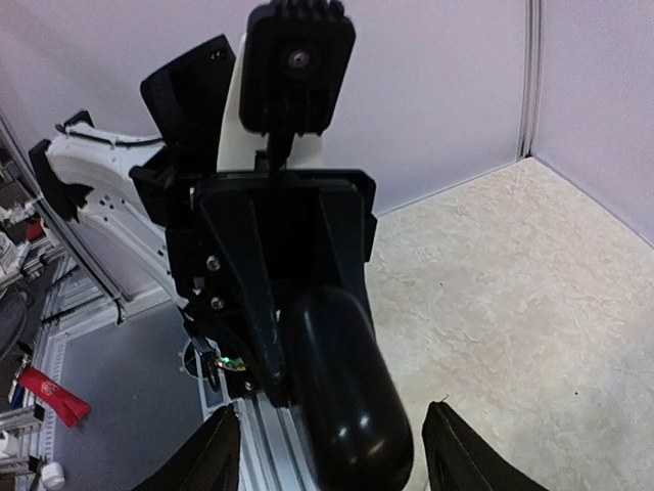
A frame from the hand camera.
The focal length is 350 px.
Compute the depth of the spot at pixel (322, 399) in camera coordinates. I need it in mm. 73
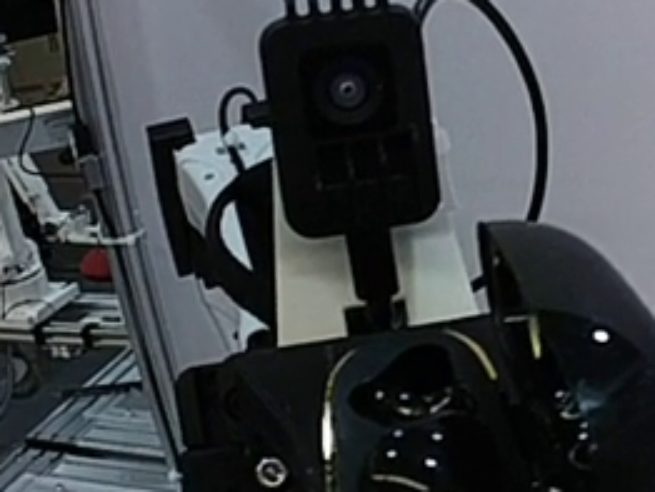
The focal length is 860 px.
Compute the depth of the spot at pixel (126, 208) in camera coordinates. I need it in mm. 794
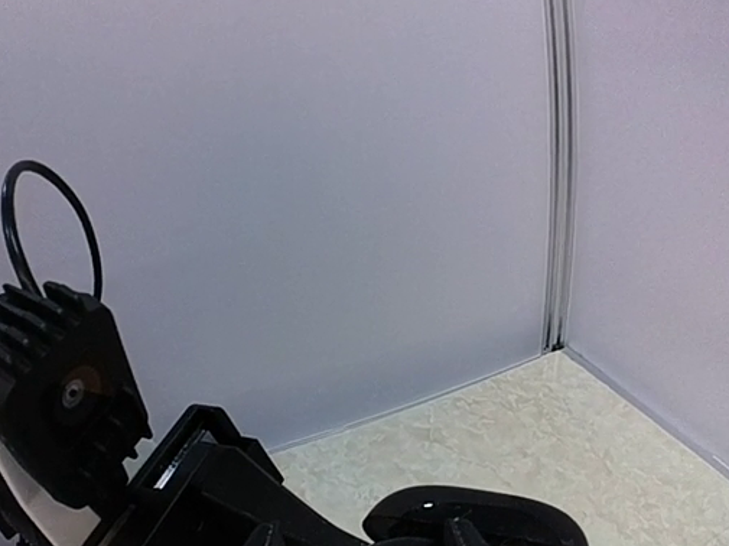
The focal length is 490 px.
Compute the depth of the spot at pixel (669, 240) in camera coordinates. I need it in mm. 563
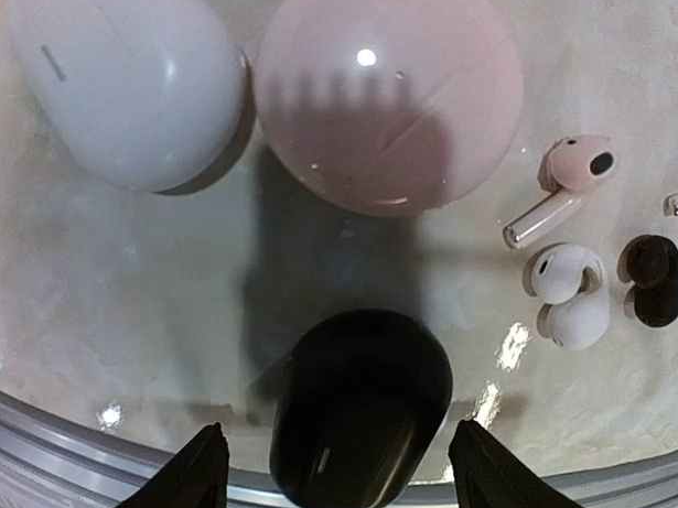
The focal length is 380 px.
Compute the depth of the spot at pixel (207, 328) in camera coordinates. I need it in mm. 93
